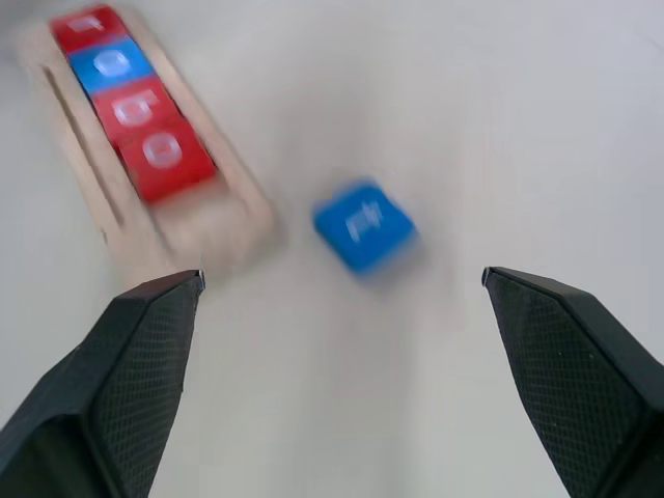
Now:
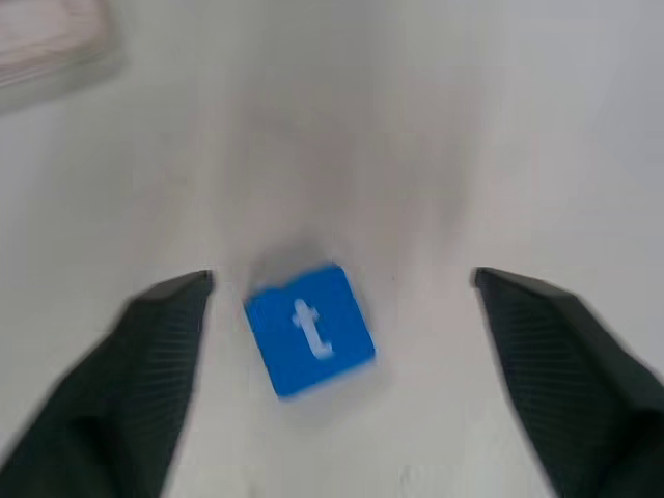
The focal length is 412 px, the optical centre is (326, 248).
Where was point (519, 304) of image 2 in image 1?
on the gripper
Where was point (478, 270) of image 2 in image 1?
on the gripper
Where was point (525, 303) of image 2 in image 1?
on the gripper
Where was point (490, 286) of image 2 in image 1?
on the gripper
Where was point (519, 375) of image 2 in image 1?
on the gripper
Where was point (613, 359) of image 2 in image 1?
on the gripper
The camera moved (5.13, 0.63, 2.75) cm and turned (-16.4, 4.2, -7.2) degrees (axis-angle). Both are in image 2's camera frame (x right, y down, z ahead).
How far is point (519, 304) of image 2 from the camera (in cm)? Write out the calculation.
Same point in image 1: it moves with the camera, so can't triangulate
Depth by eye ≈ 8.3 cm
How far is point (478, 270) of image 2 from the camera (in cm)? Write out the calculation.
Same point in image 1: it moves with the camera, so can't triangulate
Depth by eye ≈ 10.4 cm
